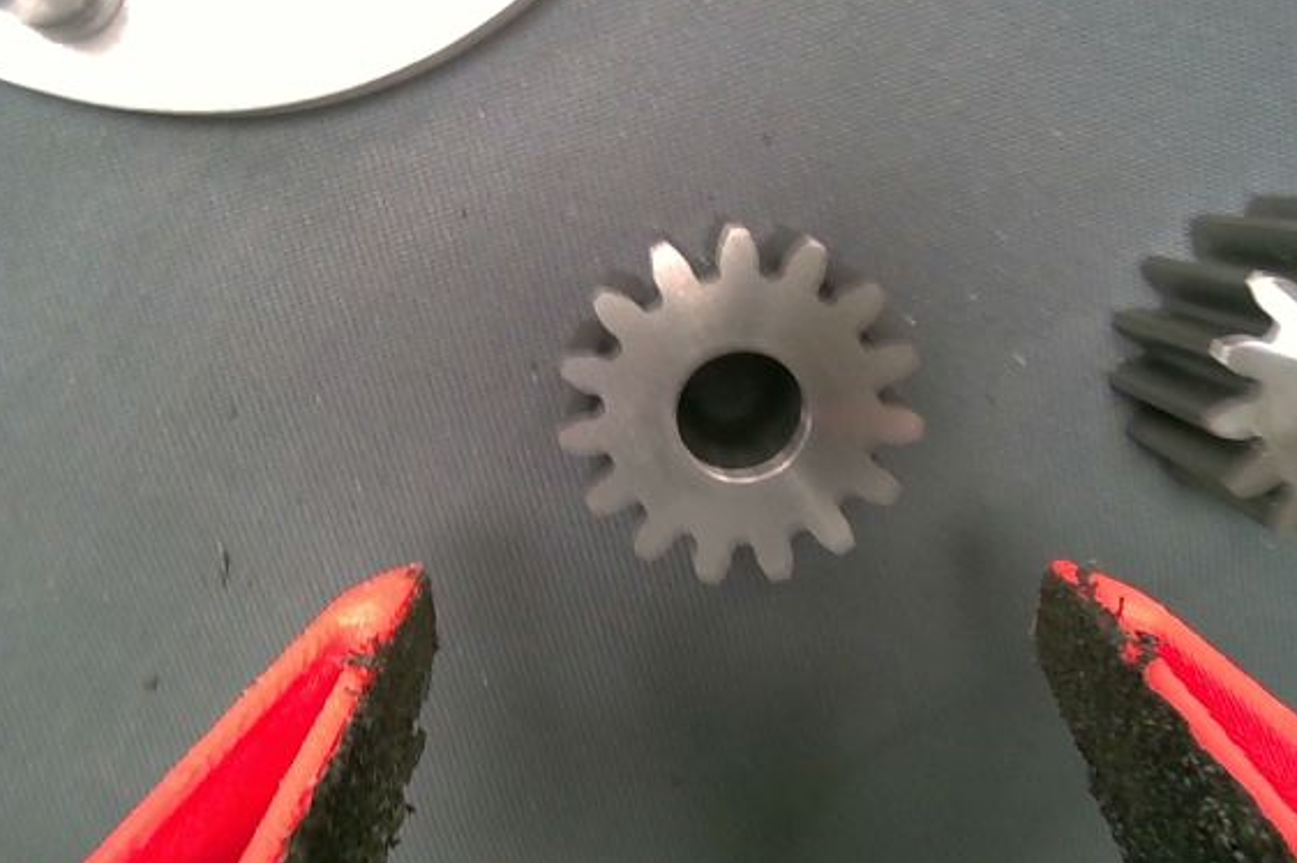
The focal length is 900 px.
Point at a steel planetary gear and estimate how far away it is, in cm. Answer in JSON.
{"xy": [769, 351], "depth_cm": 10.2}
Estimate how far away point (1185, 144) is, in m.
0.120
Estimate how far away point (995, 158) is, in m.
0.120
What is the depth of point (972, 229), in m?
0.122
